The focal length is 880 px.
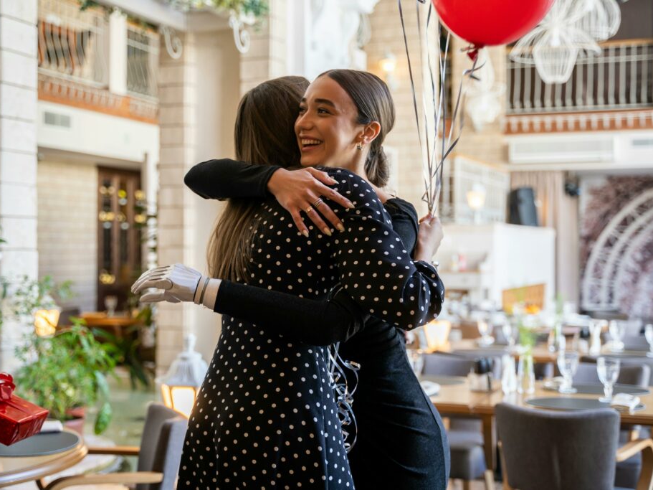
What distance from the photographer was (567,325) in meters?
8.71

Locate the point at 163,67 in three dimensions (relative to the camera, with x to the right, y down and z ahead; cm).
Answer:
(-125, -136, 676)

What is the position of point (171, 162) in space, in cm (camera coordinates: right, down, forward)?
(-119, -63, 673)

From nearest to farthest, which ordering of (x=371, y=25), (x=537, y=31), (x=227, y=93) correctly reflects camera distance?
1. (x=227, y=93)
2. (x=371, y=25)
3. (x=537, y=31)

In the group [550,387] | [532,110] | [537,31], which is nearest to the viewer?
[550,387]

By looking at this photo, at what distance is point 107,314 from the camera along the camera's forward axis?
1098 centimetres

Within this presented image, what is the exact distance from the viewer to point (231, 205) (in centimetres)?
159

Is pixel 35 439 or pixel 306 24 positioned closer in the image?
pixel 35 439

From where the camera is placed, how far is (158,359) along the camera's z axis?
270 inches

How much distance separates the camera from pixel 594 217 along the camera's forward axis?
62.0 ft

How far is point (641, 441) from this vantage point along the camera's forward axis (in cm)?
359

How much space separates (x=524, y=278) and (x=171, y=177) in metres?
9.12

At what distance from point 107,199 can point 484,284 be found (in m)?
7.34

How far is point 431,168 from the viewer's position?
1859 millimetres

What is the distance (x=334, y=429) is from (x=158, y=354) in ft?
18.2

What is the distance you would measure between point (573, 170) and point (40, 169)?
1014cm

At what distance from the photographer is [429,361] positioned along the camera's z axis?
5.45 metres

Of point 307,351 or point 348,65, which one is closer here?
point 307,351

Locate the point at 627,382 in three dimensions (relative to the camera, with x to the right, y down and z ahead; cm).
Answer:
(164, 74, 481)

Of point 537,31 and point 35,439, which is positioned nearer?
point 35,439

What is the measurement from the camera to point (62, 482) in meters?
2.93

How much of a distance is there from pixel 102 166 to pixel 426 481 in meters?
14.8

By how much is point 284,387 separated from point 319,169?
0.37 meters
